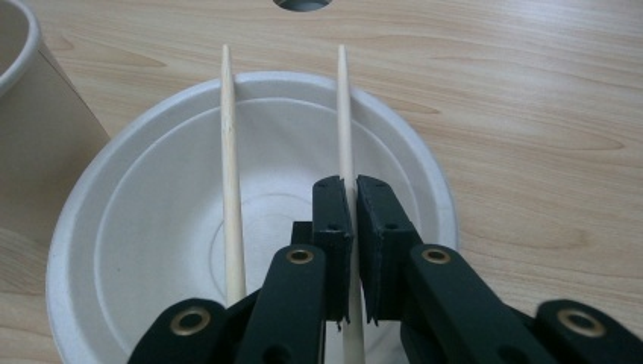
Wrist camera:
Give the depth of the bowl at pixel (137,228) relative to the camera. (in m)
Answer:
~0.131 meters
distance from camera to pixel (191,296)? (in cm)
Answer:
~14.1 centimeters
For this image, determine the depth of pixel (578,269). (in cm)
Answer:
~14.7 centimeters
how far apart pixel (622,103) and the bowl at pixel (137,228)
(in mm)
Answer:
~270 millimeters
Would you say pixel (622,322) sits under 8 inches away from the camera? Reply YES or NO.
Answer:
YES
